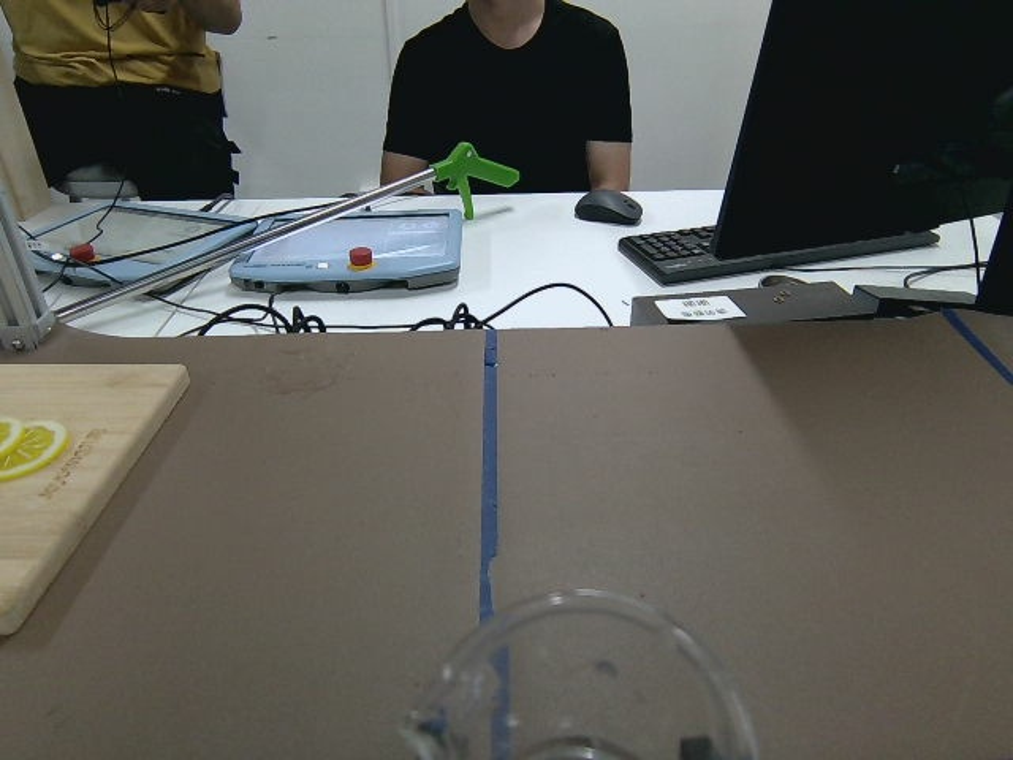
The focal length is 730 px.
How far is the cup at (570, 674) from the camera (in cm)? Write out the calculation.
Physical span: about 13.5 cm
Edge pixels: (437, 674), (727, 674)
Span in the image = 727 - 437 = 290 px
Distance = focal length * physical span / span in the image = 730 * 13.5 / 290 = 34.0 cm
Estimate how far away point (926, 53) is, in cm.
62.1
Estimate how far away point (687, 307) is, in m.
0.74
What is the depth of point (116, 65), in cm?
146.4
